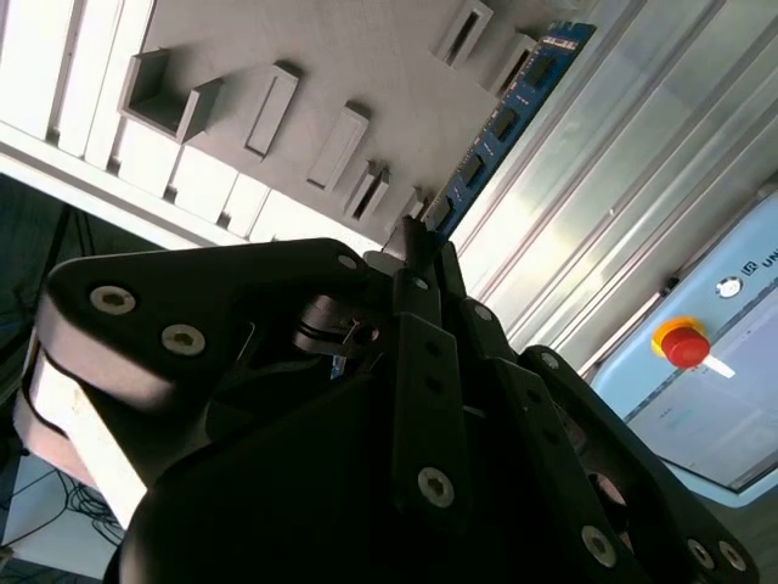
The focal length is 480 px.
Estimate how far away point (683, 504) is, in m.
0.09
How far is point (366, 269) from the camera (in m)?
0.12
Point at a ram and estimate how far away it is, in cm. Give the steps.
Position in the image: (511, 102)
Edges: (431, 228), (575, 23)
Size in pixels = √((575 - 431)² + (228 - 23)²) = 251 px
Actual size ≈ 7.8 cm
Depth = focal length × actual size / size in pixels = 480 × 7.8 / 251 = 14.9 cm
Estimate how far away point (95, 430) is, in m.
0.07
